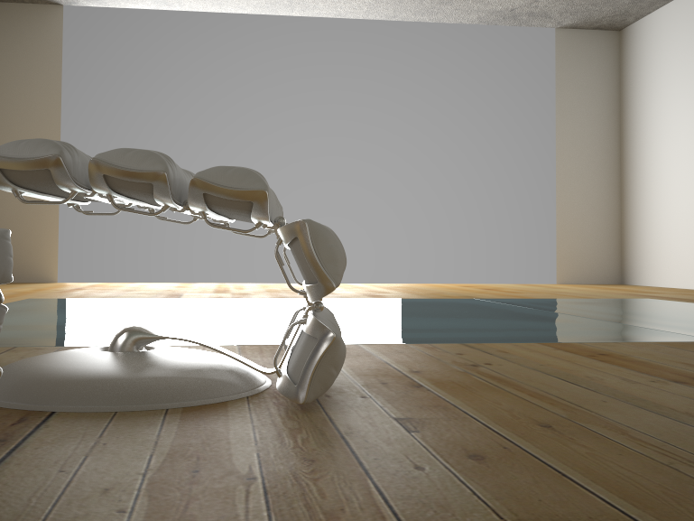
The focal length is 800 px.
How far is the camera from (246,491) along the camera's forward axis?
2.73 feet

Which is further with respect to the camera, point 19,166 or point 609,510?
point 19,166

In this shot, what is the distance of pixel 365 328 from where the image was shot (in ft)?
8.97

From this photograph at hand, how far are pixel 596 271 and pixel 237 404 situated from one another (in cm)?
686

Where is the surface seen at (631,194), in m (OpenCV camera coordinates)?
(2.66, -0.62, 7.53)

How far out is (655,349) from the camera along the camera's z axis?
2163mm

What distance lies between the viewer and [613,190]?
7.71 meters

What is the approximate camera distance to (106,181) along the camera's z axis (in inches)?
49.7

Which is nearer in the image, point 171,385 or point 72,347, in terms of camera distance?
point 171,385

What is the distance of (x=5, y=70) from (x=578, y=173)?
17.4ft

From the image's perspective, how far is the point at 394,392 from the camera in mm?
1447

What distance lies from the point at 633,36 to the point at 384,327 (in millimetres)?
5808

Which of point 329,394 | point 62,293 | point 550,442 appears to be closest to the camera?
point 550,442

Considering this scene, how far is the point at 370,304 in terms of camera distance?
4.09 meters

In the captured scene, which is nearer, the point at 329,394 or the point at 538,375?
the point at 329,394

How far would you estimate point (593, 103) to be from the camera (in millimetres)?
7674

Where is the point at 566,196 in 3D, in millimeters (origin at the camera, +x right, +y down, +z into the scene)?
(2086, -612, 7634)

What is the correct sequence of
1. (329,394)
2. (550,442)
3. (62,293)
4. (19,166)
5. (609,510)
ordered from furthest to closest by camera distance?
(62,293)
(329,394)
(19,166)
(550,442)
(609,510)

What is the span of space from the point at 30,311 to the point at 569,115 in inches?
224

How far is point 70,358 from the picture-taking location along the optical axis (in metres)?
1.41

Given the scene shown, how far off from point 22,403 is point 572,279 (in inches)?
272

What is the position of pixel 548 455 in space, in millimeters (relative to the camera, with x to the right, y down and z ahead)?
(247, 239, 999)

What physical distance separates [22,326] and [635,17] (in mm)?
6403
